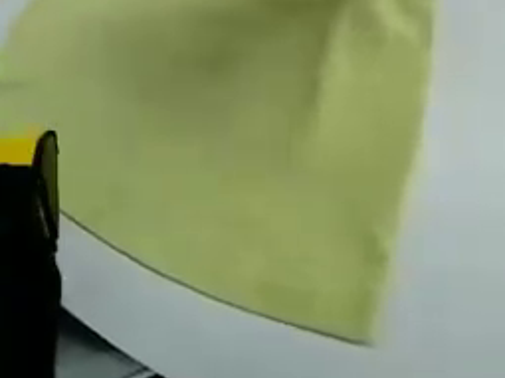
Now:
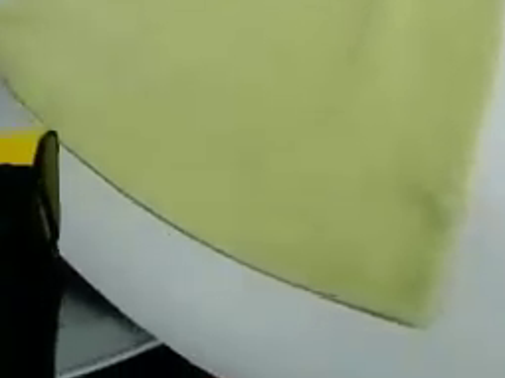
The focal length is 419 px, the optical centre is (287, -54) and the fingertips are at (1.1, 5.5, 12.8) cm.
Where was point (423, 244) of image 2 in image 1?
[364, 276]
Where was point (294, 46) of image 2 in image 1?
[248, 109]
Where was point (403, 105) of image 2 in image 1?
[342, 159]
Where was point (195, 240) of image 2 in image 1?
[166, 278]
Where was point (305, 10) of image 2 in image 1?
[258, 78]
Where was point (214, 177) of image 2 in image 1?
[181, 223]
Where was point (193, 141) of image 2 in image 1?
[161, 193]
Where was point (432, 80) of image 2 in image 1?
[367, 136]
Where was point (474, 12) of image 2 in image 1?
[404, 76]
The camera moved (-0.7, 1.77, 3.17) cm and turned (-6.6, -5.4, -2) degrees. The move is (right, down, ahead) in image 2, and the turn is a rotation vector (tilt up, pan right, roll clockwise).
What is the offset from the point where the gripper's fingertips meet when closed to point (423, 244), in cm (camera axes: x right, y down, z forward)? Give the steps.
Match in image 1: (364, 276)
Lens distortion: too large to triangulate
Depth ≈ 12.1 cm
Right of the camera ≈ 5.0 cm
Down from the camera ≈ 11.1 cm
Offset = (right, down, depth) − fingertips = (5.0, 11.1, 12.1) − (1.1, 5.5, 12.8) = (3.9, 5.6, -0.7) cm
Between the fingers? no
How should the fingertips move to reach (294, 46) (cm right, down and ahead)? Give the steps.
Match in image 1: (248, 109)
Lens distortion: too large to triangulate
Depth ≈ 20.1 cm
Right of the camera = (x − centre x) × depth / focal length = (294 − 287) × 20.1 / 419 = 0.3 cm
Down from the camera = (y − centre y) × depth / focal length = (46 − (-54)) × 20.1 / 419 = 4.8 cm
Offset = (right, down, depth) − fingertips = (0.3, 4.8, 20.1) − (1.1, 5.5, 12.8) = (-0.8, -0.7, 7.3) cm
Between the fingers? no
